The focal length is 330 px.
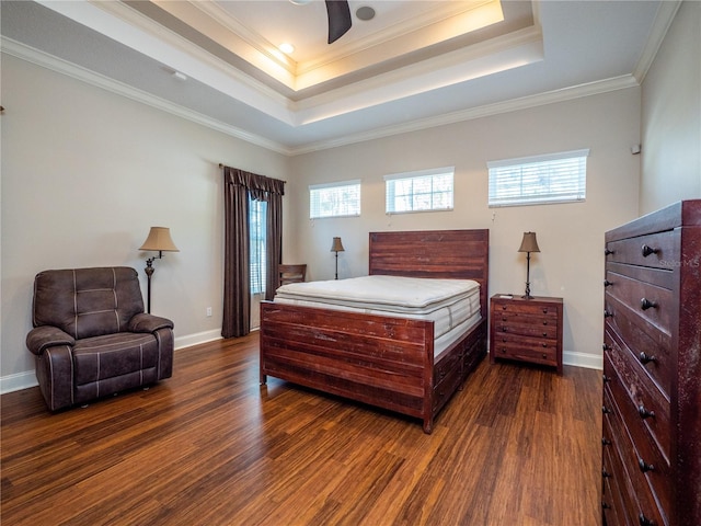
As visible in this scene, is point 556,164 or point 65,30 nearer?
point 65,30

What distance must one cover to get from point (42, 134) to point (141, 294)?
1.70 meters

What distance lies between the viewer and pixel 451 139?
13.9 ft

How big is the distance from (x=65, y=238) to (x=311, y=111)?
3.12 m

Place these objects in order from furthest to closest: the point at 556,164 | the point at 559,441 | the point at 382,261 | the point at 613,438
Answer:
the point at 382,261 > the point at 556,164 > the point at 559,441 > the point at 613,438

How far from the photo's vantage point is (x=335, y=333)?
2602mm

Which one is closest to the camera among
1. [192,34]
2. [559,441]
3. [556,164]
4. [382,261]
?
[559,441]

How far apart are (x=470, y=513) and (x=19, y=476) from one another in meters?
2.37

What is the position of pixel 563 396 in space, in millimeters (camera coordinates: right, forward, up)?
(1804, 2799, -1127)

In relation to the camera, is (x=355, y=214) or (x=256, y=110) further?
(x=355, y=214)

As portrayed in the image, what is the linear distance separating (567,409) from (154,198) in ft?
15.0

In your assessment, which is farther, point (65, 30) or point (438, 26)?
point (438, 26)

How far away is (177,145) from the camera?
408cm

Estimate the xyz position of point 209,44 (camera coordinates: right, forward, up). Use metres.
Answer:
(-1.38, 3.25, 2.15)

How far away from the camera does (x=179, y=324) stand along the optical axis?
162 inches

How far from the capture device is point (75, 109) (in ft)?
10.5

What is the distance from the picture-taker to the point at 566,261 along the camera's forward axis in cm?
360

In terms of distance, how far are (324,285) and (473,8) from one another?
2.84 metres

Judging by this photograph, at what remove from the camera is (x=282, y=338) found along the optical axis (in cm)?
292

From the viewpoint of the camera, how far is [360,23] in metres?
3.23

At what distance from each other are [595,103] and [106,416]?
528 cm

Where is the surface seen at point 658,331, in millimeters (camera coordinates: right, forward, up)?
(711, 762, -158)

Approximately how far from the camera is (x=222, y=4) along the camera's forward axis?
3.00m
